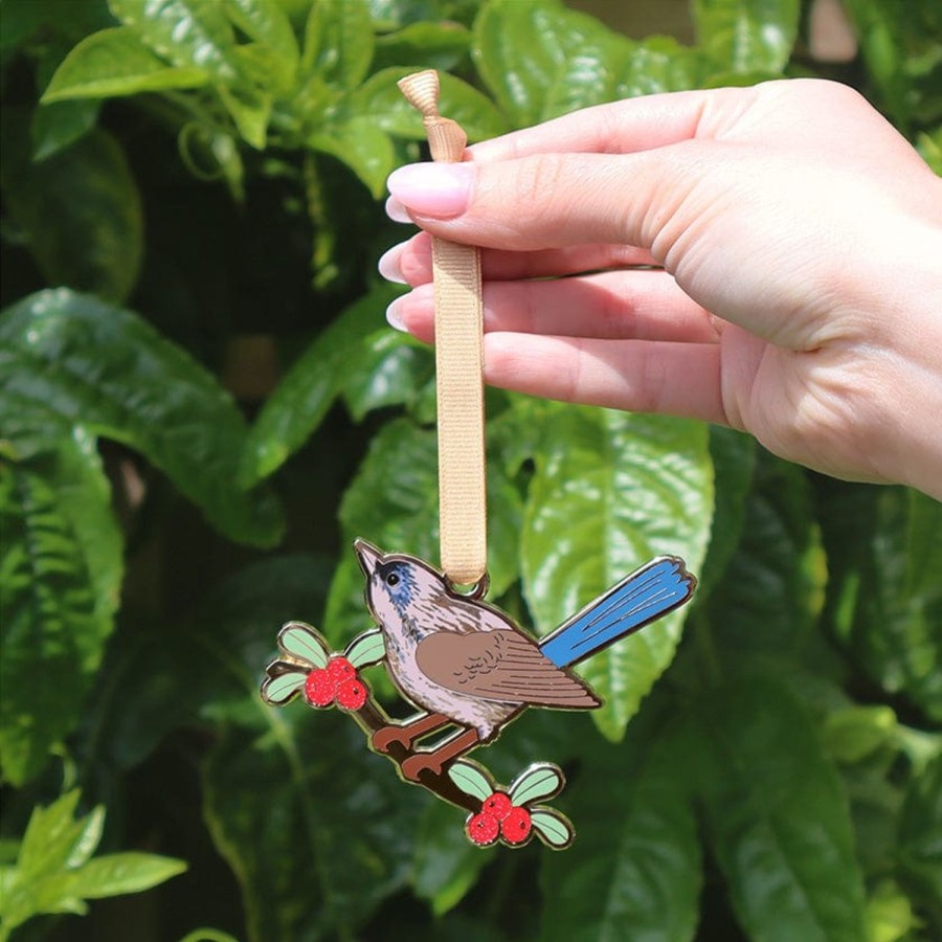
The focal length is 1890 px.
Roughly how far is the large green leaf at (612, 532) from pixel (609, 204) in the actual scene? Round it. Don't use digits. ten centimetres
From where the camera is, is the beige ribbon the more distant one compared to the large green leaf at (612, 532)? no
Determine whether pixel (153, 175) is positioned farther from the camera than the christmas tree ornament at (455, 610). yes
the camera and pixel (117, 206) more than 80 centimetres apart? no
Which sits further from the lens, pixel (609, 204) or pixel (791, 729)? pixel (791, 729)
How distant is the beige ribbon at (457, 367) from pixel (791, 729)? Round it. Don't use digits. twenty-one centimetres
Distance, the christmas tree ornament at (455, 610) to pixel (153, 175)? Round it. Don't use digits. twenty-seven centimetres
